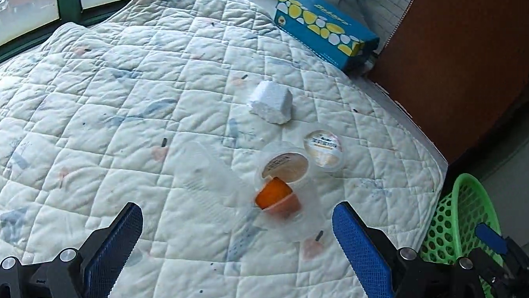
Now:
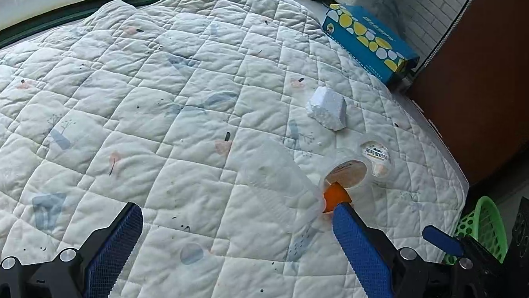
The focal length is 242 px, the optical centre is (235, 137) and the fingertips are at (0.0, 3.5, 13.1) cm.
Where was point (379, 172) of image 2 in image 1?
[327, 162]
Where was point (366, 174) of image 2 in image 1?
[309, 166]
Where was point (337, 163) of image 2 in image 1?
[269, 158]
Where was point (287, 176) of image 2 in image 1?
[222, 175]
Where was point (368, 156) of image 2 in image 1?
[315, 147]
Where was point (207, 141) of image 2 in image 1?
[144, 149]
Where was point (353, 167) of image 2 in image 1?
[291, 160]
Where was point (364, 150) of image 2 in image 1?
[311, 141]
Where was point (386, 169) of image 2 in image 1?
[336, 157]
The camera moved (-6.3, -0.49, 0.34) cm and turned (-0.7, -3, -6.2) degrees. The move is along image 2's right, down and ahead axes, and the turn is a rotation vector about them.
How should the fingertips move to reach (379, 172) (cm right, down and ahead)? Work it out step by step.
Same point in image 1: (327, 162)
Lens distortion: too large to triangulate
Depth by eye ≈ 27.3 cm
Right of the camera ≈ 18.8 cm
Down from the camera ≈ 4.5 cm
From the fingertips = (right, down, depth) − fingertips = (18.8, 4.5, 27.3) − (0.0, 3.5, 13.1) = (18.8, 1.0, 14.2) cm
Would closing now pinch that exact spot? no
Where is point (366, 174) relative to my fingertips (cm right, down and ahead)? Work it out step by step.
Same point in image 1: (309, 166)
Lens distortion: too large to triangulate
Depth by eye ≈ 25.6 cm
Right of the camera ≈ 15.7 cm
Down from the camera ≈ 4.4 cm
From the fingertips = (right, down, depth) − fingertips = (15.7, 4.4, 25.6) − (0.0, 3.5, 13.1) = (15.7, 0.9, 12.5) cm
Would closing now pinch that exact spot? no
